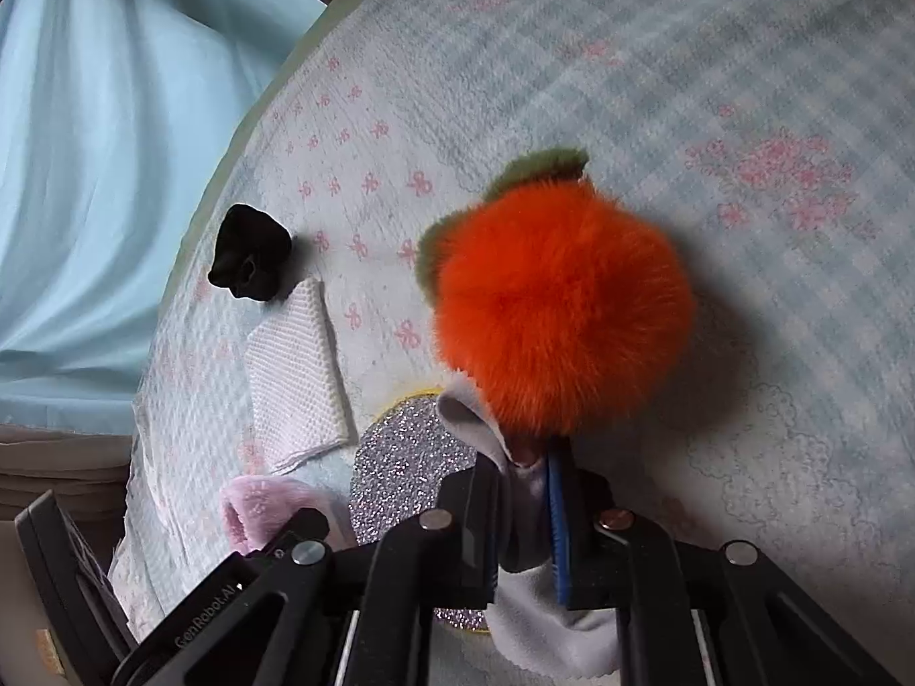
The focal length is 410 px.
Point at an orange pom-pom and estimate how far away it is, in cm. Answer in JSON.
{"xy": [565, 302], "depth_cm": 9.0}
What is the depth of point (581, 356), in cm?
9.1
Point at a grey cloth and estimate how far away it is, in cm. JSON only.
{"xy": [539, 635], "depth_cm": 11.2}
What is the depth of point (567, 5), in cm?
16.3
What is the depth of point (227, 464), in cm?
27.6
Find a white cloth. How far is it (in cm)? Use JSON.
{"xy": [293, 378], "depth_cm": 22.3}
